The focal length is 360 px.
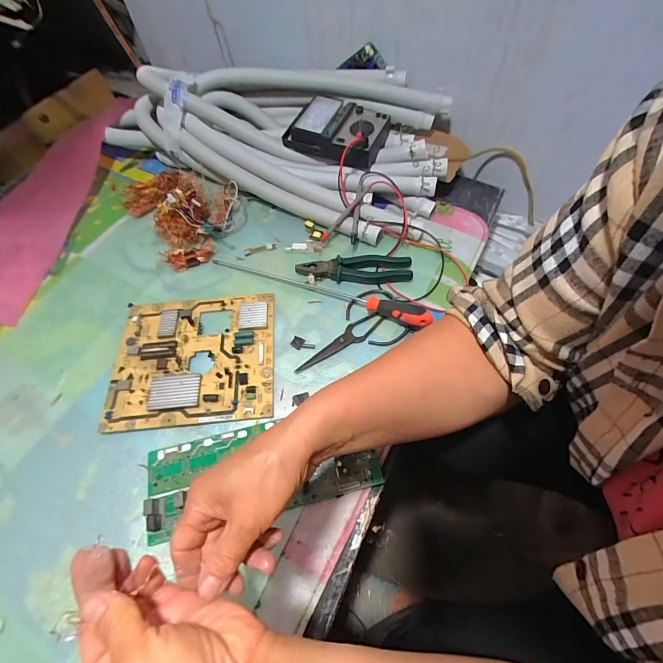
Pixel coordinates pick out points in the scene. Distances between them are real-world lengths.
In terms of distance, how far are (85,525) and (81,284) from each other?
1.294 ft

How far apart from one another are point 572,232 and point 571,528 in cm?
45.8

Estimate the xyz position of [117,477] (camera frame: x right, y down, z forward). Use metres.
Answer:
(-0.281, 0.193, 0.474)

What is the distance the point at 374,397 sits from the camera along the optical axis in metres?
0.28

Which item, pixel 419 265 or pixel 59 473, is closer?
pixel 59 473

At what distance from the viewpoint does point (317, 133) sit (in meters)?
0.65

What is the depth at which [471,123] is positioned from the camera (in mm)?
753

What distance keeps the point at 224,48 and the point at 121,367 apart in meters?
0.78

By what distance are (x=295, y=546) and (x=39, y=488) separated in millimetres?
342

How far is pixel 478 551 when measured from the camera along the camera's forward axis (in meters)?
0.66

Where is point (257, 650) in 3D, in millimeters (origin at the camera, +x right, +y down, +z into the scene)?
(-42, 181, 204)

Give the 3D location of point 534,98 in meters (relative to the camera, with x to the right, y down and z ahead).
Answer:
(0.398, -0.457, 0.705)

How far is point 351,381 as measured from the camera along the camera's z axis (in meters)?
0.30

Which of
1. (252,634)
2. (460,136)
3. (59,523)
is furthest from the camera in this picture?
(460,136)

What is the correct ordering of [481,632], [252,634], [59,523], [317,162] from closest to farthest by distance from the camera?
[252,634] → [481,632] → [59,523] → [317,162]

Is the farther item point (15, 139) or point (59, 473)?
point (15, 139)

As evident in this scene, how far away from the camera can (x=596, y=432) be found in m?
0.26

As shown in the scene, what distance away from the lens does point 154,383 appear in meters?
0.52

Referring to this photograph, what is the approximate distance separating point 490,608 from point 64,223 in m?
0.88

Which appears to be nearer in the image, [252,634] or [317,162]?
[252,634]

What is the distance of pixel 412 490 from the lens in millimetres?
714

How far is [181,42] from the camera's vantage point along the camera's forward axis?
2.826 feet

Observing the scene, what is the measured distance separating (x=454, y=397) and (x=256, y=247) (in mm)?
479
